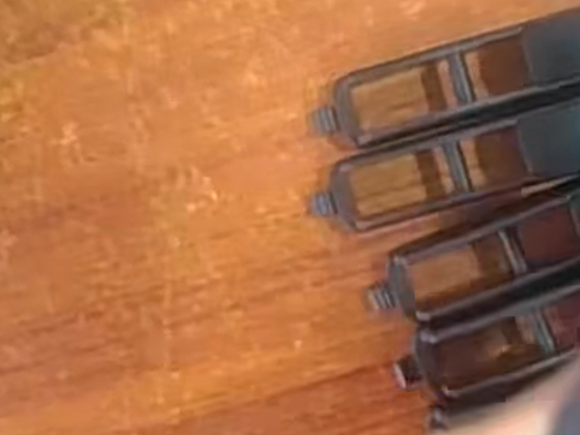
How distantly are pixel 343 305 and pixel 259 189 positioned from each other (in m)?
0.034

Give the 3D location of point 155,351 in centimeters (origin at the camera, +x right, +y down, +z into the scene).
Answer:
(-3.2, 3.2, 26.2)

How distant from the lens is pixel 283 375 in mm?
257

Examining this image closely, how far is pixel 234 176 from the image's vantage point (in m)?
0.256

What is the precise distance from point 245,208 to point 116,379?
0.172 ft

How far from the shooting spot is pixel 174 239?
0.259 m

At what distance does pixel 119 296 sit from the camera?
26.3 cm

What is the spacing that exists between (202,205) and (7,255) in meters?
0.050

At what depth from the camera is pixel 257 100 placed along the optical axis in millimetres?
254

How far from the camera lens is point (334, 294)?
0.832 ft

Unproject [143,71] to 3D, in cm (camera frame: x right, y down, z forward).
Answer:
(-3.5, -3.5, 25.8)

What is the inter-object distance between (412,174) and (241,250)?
44mm

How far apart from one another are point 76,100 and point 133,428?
81 mm

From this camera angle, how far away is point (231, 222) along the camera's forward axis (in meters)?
0.257

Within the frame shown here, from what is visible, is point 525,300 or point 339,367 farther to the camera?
point 339,367

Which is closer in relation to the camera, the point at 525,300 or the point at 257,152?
the point at 525,300

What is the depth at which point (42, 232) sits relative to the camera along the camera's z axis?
26.5 cm

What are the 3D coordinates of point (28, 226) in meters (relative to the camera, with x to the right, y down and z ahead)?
(-0.063, 0.002, 0.265)

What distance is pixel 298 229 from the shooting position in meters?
0.254
